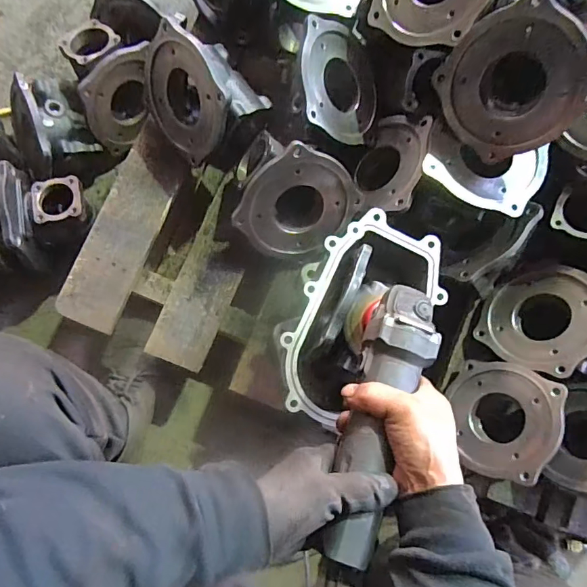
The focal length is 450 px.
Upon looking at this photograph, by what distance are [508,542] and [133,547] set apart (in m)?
0.694

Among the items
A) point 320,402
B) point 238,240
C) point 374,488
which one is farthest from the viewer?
point 238,240

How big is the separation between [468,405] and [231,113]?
53.7 cm

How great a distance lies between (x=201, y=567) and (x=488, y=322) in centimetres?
55.7

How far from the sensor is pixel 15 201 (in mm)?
650

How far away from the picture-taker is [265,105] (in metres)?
0.667

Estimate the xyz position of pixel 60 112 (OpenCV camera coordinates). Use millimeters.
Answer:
(-374, -284, 728)

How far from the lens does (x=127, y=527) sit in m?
0.287

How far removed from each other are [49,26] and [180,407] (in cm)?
72.9

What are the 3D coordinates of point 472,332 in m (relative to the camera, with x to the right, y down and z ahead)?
(0.276, 0.064, 0.716)

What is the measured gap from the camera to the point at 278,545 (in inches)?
13.35

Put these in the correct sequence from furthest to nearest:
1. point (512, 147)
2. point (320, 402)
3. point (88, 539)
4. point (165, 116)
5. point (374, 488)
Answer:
point (165, 116), point (512, 147), point (320, 402), point (374, 488), point (88, 539)

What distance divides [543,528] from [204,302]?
696mm

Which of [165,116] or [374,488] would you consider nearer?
[374,488]

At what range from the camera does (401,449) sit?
1.264ft

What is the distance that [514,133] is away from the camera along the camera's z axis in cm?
58.6

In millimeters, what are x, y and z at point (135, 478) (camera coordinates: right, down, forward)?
(-117, 136, 315)

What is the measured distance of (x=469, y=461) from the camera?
636 mm

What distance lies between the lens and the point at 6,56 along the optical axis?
32.37 inches

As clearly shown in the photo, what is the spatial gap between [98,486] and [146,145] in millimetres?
558

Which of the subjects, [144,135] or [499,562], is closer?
[499,562]

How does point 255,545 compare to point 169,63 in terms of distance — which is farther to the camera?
point 169,63

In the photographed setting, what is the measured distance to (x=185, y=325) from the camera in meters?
0.667
